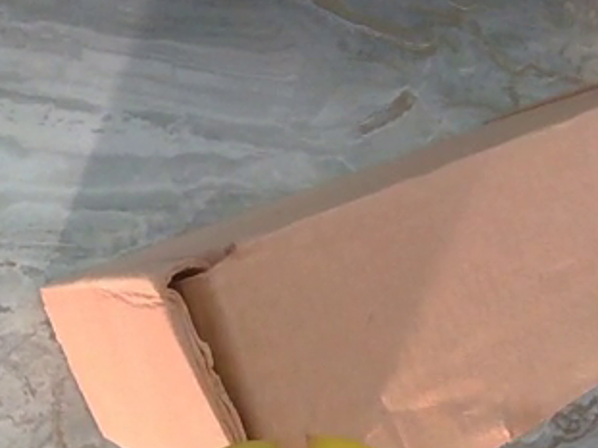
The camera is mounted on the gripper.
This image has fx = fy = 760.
depth to point (33, 281) (mm) = 180
deeper of point (470, 52) and point (597, 116) = point (470, 52)
proximity winner point (320, 287) vs point (150, 16) = point (320, 287)
point (533, 204) z distance from camera (mm) = 119
range to point (404, 225) (mm) = 107
